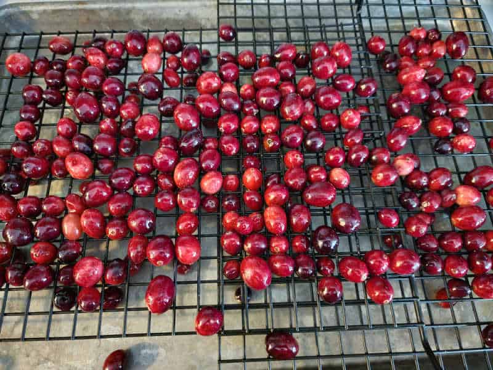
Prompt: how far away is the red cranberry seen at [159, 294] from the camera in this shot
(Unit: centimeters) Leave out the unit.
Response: 21.9

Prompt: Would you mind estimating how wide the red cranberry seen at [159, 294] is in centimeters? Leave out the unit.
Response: 1.6

